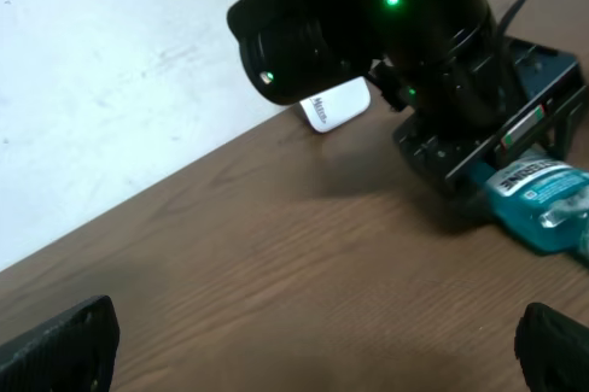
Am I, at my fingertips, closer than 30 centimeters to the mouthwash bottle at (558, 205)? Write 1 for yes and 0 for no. 1
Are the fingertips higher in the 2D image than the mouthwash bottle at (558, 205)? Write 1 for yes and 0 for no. 0
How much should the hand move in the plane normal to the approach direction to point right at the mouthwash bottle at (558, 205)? right 13.9 centimeters, down 4.0 centimeters
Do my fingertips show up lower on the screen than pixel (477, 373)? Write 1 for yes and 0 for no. 0
